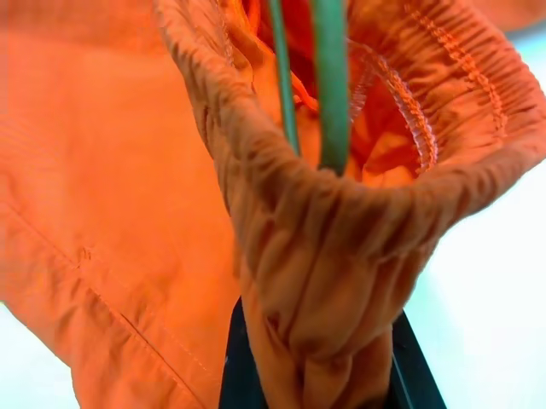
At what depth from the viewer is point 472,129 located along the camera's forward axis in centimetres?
7.5

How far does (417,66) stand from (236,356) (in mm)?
83

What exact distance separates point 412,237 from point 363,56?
0.065 metres

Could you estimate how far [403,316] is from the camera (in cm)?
6.6

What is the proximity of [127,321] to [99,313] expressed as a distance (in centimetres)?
1.1

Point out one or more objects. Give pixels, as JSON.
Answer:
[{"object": "elastic fabric", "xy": [316, 239]}, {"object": "wire", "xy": [328, 85]}]

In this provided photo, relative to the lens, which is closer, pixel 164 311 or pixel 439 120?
pixel 439 120

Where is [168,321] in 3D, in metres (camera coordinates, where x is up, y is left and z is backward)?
(-0.041, 0.035, -0.116)

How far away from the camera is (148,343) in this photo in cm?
11.2

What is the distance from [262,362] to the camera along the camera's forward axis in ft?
0.192

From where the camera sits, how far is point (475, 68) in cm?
7.9

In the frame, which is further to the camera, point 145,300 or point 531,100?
point 145,300

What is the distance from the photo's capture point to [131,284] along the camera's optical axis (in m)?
0.121

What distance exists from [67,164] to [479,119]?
0.150 metres

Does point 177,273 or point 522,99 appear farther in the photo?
point 177,273

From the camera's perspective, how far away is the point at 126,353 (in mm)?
111

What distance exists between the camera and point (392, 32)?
0.091m

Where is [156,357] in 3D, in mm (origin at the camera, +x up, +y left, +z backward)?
(-51, 37, -111)
